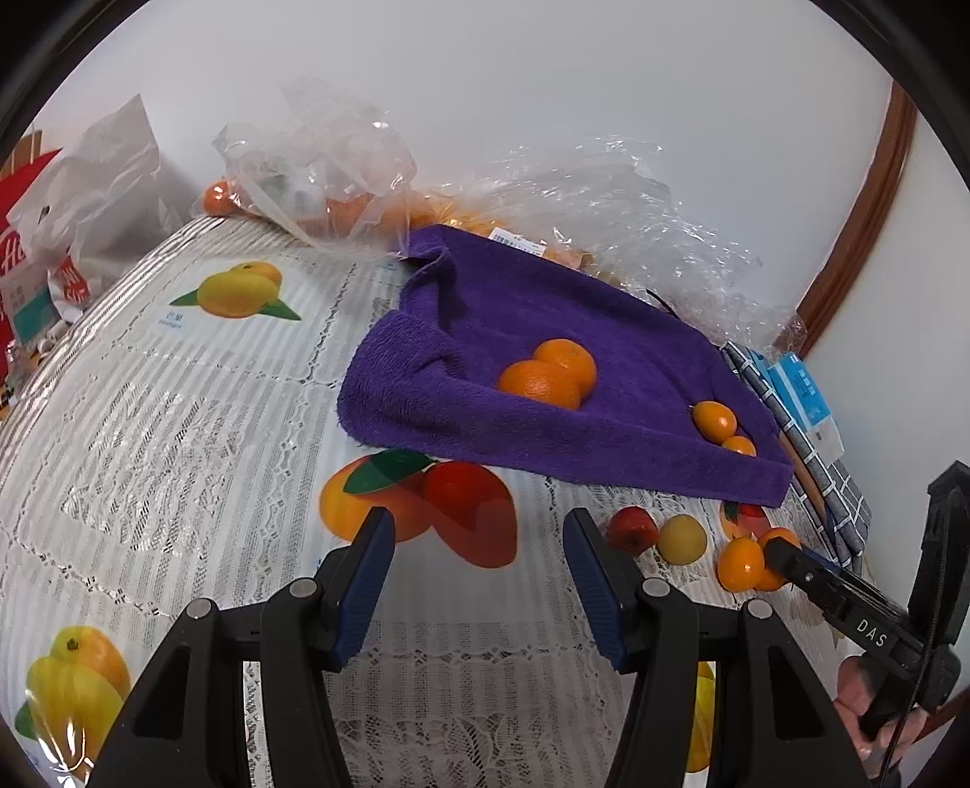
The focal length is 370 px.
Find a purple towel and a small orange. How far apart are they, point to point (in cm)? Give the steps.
Purple towel: at (419, 387), depth: about 14.2 cm
Small orange: at (544, 381), depth: about 17.2 cm
Difference across the image: about 5.4 cm
Depth difference = 17.2 - 14.2 = 3.0 cm
Distance = sqrt(difference across the image^2 + depth difference^2) = sqrt(5.4^2 + 3.0^2) = 6.2 cm
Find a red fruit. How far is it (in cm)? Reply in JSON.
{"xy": [631, 531], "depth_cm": 15.6}
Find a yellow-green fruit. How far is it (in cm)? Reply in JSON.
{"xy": [682, 543], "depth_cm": 16.1}
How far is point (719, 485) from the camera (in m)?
0.216
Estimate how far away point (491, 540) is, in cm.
14.7
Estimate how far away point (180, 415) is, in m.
0.126
